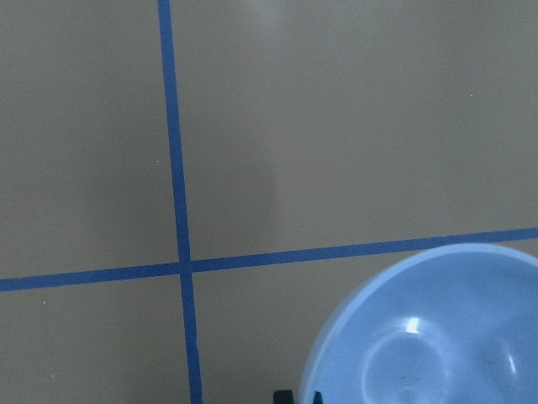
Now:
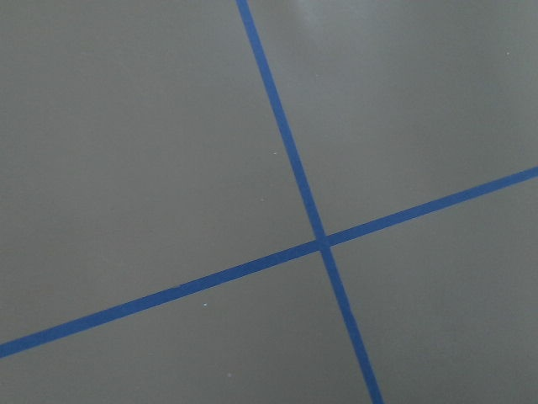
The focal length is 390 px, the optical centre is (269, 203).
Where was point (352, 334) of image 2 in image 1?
[193, 366]
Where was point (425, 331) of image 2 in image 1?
[274, 380]
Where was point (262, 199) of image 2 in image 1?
[130, 207]
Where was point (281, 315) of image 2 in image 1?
[121, 330]
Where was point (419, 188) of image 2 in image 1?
[309, 231]
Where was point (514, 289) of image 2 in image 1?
hidden
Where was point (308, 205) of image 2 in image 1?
[179, 224]
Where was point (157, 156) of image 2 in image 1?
[27, 141]
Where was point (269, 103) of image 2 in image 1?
[162, 104]
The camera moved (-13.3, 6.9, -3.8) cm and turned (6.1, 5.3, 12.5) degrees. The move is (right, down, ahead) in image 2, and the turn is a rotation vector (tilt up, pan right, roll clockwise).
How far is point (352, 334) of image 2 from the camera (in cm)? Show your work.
Same point in image 1: (193, 366)
Lens distortion: small
Without the rotation = (193, 366) rotated by (-6.1, -5.3, -12.5) degrees = (195, 439)
Parallax in x = 195 - 352 = -157 px
Pixels from centre = 195 - 269 = -74 px
Depth = (focal length × move right - pixels from centre × move ahead) / parallax = (390 × (-13.3) - (-74) × (-3.8)) / (-157) = (-5187 - 281.2) / (-157) = -5468.2 / (-157) = 34.8 cm
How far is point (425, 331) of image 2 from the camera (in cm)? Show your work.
Same point in image 1: (274, 380)
Lens distortion: small
Without the rotation = (274, 380) rotated by (-6.1, -5.3, -12.5) degrees = (282, 431)
Parallax in x = 282 - 425 = -143 px
Pixels from centre = 282 - 269 = 13 px
Depth = (focal length × move right - pixels from centre × move ahead) / parallax = (390 × (-13.3) - 13 × (-3.8)) / (-143) = (-5187 - (-49.4)) / (-143) = -5137.6 / (-143) = 35.9 cm
